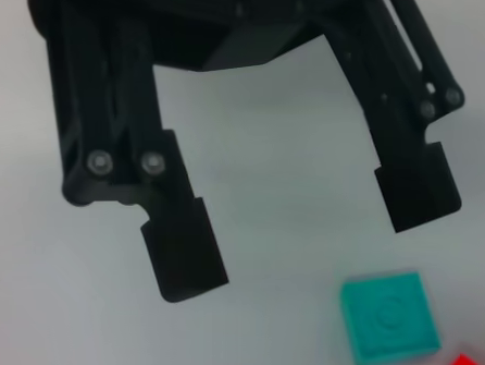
Question: Tell me the width of the teal block near (388,318) in the real world. A rough figure will do.
Answer: Something like 3 centimeters.

Question: Please report the distance between the lens and the teal block near (388,318). A rough figure will do.
Answer: It's 25 centimeters away.

